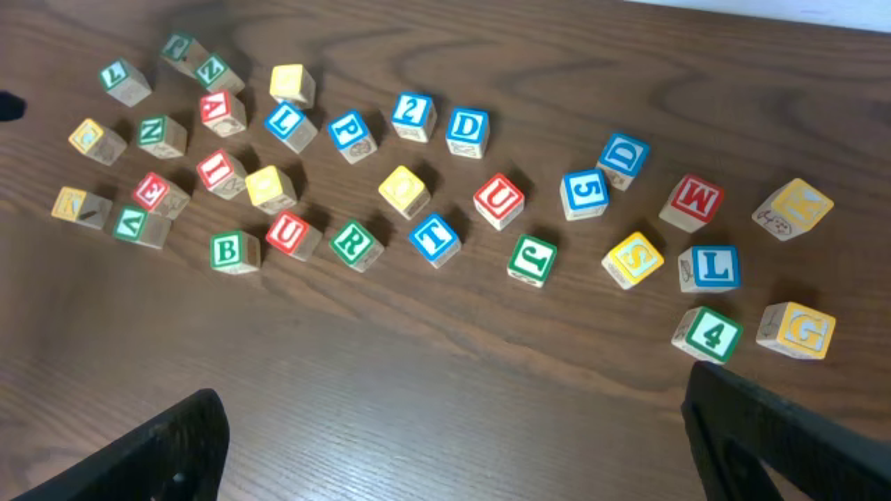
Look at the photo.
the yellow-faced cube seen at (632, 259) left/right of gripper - right
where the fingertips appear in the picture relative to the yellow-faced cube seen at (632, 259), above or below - below
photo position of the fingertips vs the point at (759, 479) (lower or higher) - higher
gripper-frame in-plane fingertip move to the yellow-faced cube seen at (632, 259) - 14.0 cm to the right / 7.5 cm down
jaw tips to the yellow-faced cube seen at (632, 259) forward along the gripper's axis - 22.8 cm
